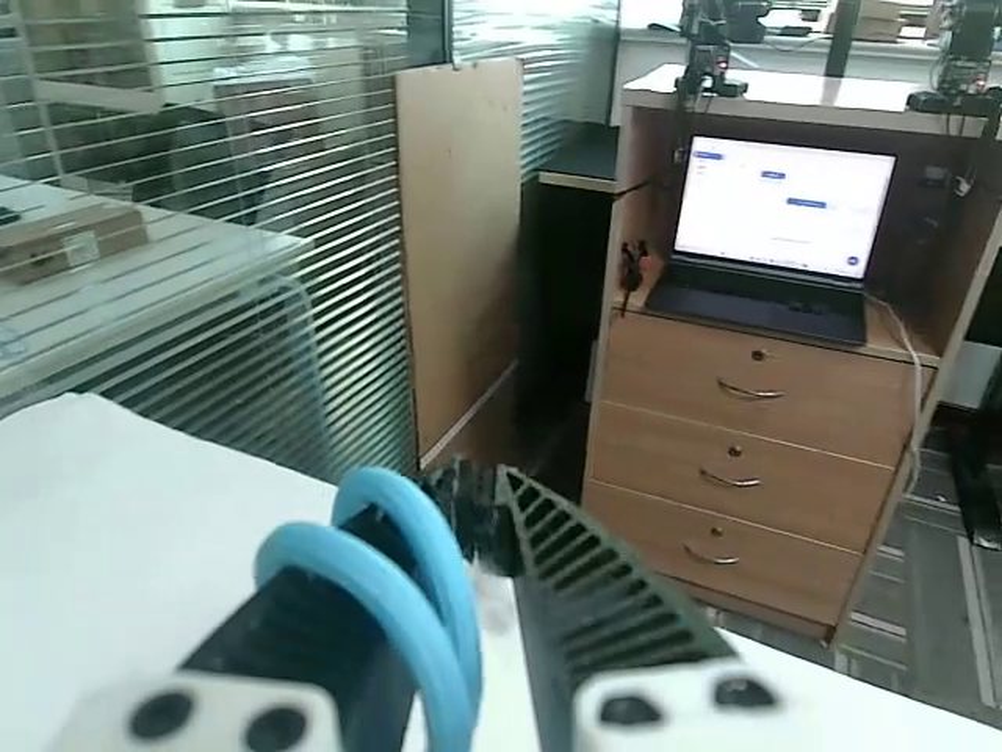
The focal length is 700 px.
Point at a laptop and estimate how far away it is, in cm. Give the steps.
Location: (777, 218)
Edge pixels: (679, 219), (871, 250)
Size in the image = √((871 - 679)² + (250 - 219)²) = 194 px
Actual size ≈ 32.0 cm
Distance = focal length × actual size / size in the image = 700 × 32.0 / 194 = 115.5 cm
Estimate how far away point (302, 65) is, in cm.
88.9
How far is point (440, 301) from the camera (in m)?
1.254
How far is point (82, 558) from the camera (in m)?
0.503
